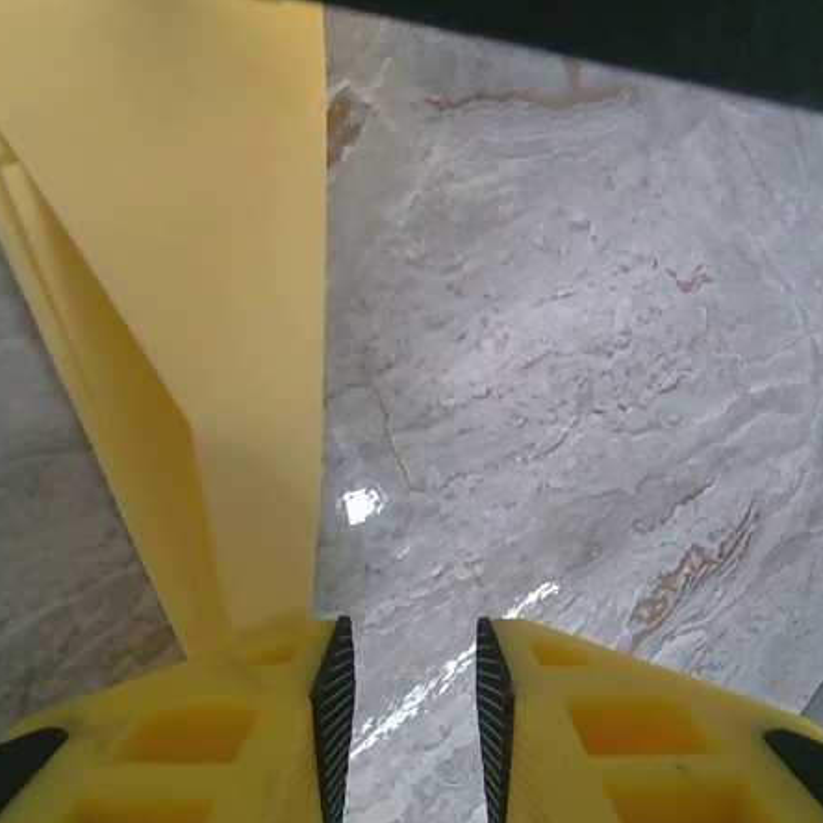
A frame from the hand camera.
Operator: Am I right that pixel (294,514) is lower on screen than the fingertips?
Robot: No.
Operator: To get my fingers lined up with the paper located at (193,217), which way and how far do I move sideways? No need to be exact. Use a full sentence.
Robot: To be in line with the paper located at (193,217), the fingertips should slide 1in left.
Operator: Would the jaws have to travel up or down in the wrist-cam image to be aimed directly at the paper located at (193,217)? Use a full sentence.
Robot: Seen from the hand camera, aiming at the paper located at (193,217) calls for a shift up.
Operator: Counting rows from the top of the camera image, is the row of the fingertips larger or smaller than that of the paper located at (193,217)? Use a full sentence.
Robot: The row number is larger for the fingertips.
